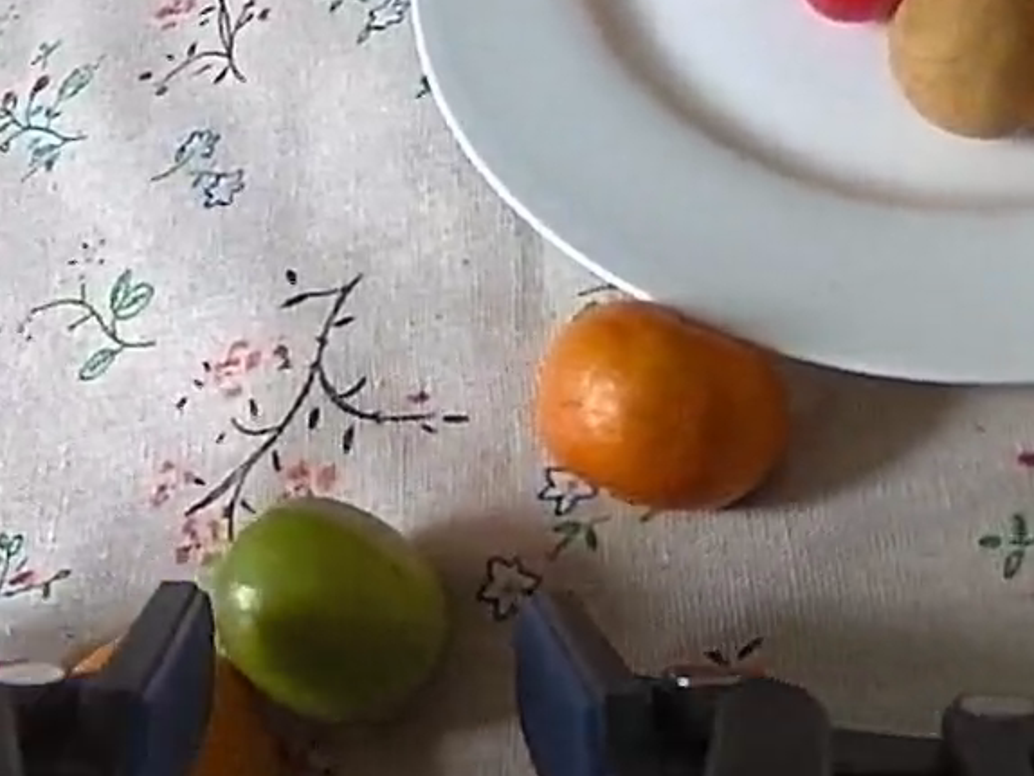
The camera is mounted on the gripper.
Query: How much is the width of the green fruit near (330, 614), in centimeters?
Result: 3.1 cm
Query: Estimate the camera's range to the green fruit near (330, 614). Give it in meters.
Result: 0.169 m
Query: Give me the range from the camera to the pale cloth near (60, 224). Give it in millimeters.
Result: 277 mm
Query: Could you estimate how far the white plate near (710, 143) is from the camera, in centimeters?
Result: 20.0 cm
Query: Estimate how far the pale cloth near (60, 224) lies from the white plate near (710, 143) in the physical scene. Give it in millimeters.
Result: 140 mm
